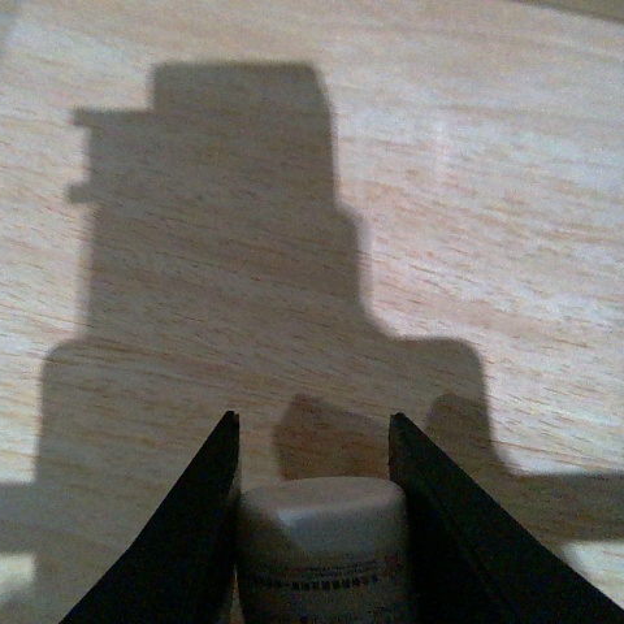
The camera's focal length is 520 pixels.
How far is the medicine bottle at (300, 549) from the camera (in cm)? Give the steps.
True size ~ 2.7 cm
Opposite edges: (237, 549), (407, 549)
Size in the image = 407 - 237 = 170 px
Distance = focal length * true size / size in the image = 520 * 2.7 / 170 = 8.3 cm
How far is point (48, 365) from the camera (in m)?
0.117
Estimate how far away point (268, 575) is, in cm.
7.8
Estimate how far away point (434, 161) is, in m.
0.130
